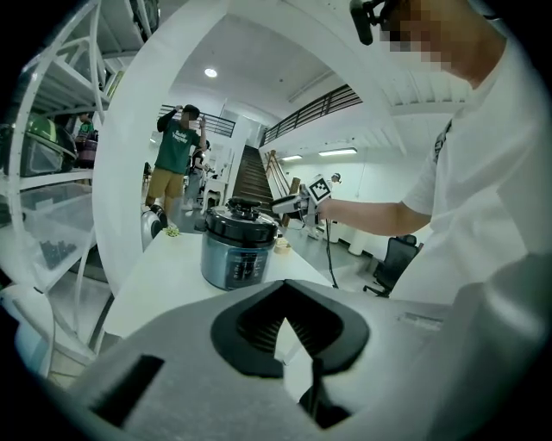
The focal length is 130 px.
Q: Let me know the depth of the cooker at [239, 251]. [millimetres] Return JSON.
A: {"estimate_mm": 326}
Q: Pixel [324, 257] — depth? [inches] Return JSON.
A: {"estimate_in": 82.9}
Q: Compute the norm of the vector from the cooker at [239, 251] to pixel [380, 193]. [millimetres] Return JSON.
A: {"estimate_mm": 3322}
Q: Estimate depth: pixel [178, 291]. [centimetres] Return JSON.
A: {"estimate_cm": 30.7}
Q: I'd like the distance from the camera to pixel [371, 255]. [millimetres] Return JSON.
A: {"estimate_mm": 2556}
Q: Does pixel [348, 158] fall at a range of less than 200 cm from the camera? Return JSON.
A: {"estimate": false}
